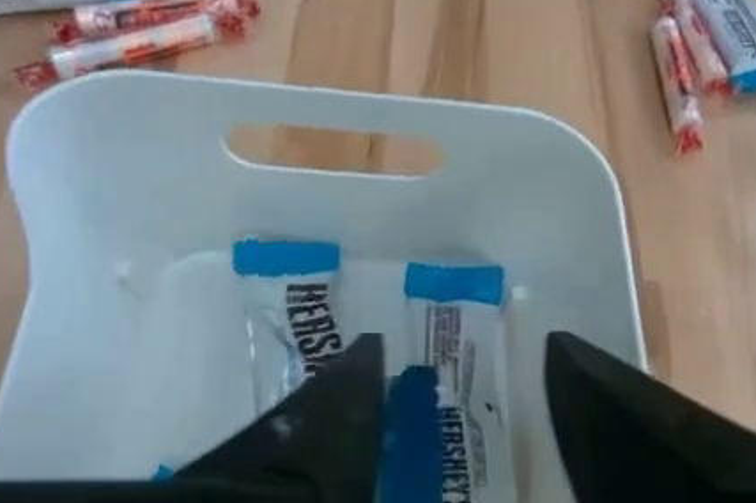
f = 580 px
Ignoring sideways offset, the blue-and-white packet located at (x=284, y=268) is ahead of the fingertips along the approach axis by 74 millimetres.
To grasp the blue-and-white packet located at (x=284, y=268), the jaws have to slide left.
